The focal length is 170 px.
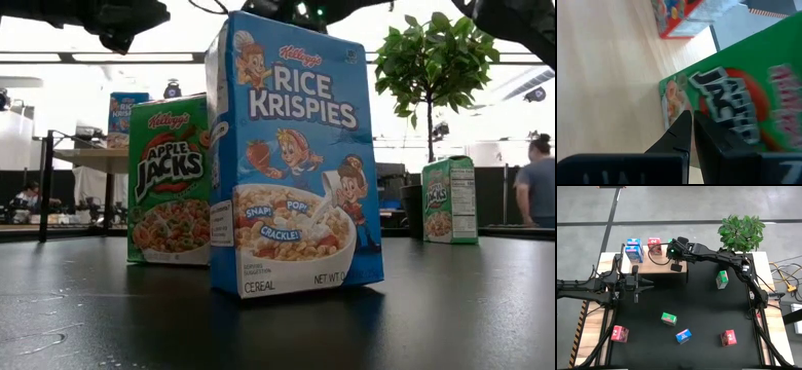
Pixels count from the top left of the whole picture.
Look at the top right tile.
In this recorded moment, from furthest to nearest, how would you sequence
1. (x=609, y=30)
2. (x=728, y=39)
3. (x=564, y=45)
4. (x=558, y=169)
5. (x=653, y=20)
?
(x=728, y=39) > (x=653, y=20) > (x=609, y=30) > (x=564, y=45) > (x=558, y=169)

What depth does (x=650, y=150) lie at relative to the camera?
6.2 centimetres

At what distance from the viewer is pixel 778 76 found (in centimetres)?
6.9

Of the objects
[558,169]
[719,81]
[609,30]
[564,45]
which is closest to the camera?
[558,169]

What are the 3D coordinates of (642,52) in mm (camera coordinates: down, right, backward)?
(-38, -35, -158)

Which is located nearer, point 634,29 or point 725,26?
point 634,29

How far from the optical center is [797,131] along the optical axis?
6.4cm

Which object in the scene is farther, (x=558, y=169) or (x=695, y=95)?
(x=695, y=95)

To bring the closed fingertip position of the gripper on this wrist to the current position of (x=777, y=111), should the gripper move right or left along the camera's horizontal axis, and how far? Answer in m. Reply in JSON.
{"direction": "right", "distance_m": 0.031}

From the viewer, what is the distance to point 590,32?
137 mm

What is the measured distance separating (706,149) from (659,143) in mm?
23

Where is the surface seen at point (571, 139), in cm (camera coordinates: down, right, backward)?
(3.3, -7.7, -11.7)

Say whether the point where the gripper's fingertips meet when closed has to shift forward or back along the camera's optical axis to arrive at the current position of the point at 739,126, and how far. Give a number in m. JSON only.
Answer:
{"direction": "back", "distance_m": 0.028}

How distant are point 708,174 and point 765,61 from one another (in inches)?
2.19

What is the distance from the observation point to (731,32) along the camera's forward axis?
1776mm

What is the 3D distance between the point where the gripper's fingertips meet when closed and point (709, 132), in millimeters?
35

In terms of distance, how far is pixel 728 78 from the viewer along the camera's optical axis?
8.8 cm

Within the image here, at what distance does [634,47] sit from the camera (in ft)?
0.51

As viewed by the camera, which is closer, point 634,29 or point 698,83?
point 698,83

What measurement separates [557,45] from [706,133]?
0.13 metres

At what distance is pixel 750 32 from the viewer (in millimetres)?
1962

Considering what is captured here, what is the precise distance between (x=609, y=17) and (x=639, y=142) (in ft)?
0.37

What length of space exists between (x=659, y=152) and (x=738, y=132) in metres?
0.04

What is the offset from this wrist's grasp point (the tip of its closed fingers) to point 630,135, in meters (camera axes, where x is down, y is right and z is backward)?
(0.019, -0.052, -0.029)

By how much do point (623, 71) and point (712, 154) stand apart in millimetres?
109

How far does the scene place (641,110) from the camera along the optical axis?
147mm

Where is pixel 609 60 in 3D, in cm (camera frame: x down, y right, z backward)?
(-2.7, -5.9, -14.1)
